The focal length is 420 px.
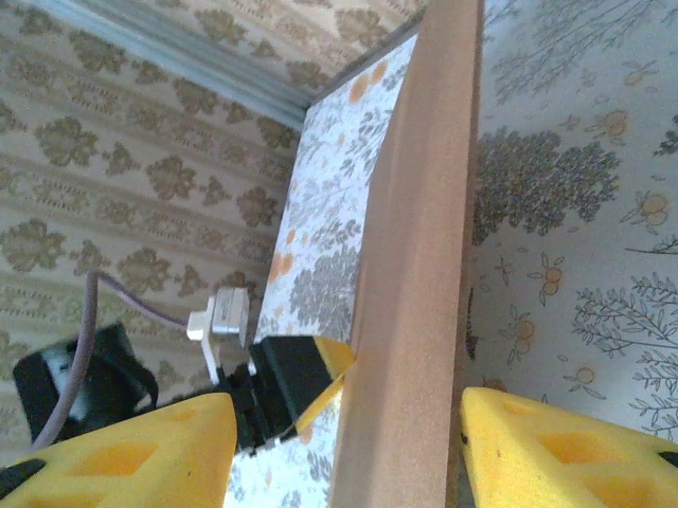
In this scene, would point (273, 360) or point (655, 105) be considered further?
point (273, 360)

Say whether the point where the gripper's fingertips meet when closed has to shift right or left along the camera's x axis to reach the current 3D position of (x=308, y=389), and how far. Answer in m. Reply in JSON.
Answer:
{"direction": "left", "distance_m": 0.023}

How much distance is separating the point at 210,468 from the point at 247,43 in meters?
0.61

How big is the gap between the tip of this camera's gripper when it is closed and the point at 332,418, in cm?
31.6

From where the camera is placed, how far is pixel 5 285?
49.6 centimetres

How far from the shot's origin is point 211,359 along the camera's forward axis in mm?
310

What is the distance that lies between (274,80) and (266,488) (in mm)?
570

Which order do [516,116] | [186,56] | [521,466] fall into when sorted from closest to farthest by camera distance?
[521,466] < [516,116] < [186,56]

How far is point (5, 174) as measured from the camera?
19.72 inches

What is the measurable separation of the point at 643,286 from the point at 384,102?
0.33 meters

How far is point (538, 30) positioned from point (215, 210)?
1.604 feet

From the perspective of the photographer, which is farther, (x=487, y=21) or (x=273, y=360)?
(x=487, y=21)

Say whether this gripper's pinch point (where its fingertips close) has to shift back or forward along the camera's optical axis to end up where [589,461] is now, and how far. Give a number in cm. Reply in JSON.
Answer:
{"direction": "back", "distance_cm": 2.5}

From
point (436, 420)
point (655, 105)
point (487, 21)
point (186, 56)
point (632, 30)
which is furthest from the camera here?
point (186, 56)

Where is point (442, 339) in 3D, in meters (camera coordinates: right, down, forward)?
(0.028, 0.024, 0.115)

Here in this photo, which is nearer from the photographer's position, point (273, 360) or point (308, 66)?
point (273, 360)

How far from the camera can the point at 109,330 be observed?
283 mm

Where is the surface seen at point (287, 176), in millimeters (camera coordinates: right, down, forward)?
(-93, -132, 705)

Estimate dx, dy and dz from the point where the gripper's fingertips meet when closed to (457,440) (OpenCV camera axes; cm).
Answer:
(2.6, 0.9, 0.4)

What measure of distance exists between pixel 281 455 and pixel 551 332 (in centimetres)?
32.7

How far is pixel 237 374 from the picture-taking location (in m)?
0.30

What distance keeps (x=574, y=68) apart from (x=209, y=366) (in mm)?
326

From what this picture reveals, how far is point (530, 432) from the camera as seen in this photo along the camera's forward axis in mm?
70

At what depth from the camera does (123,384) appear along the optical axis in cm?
27.9

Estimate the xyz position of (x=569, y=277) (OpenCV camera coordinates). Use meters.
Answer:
(0.130, 0.014, 0.234)

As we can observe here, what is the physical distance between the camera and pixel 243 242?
65.9cm

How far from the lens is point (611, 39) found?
25.1cm
